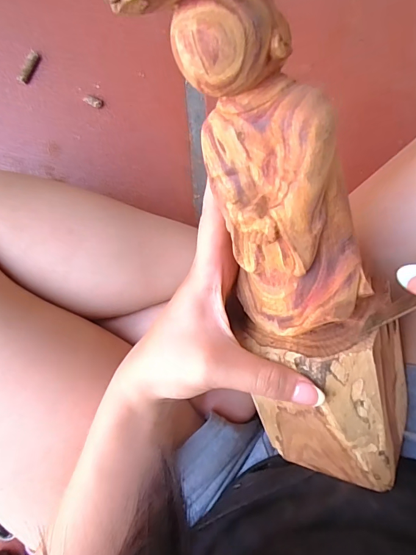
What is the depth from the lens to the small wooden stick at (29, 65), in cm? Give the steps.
Edges: (37, 51), (21, 83)
Physical size across the line of sight ≈ 3.4 cm
Size in pixels = √((37 − 21)² + (83 − 51)²) = 36 px
Focal length ≈ 380 px
Distance = focal length × physical size ÷ size in pixels = 380 × 3.4 ÷ 36 = 35.9 cm
